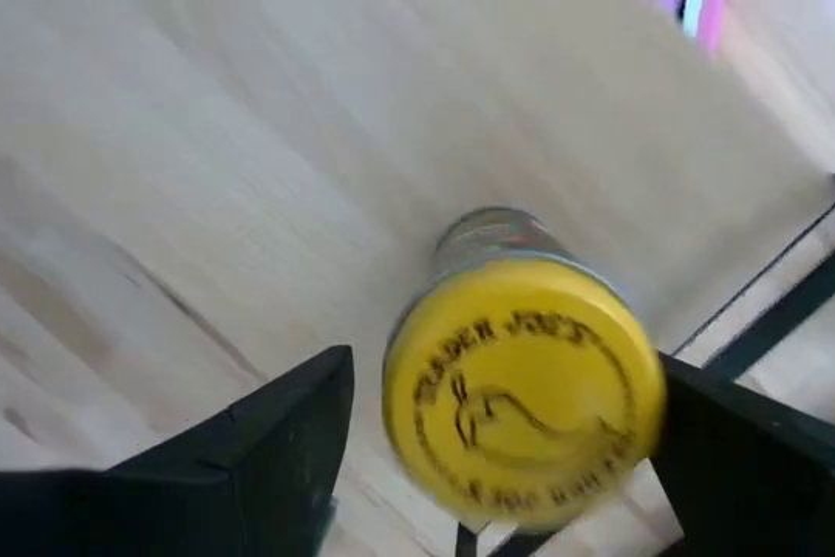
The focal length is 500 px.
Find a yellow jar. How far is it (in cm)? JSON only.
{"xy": [521, 387], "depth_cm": 8.3}
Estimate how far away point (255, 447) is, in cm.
6.3
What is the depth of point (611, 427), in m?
0.084
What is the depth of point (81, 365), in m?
0.379
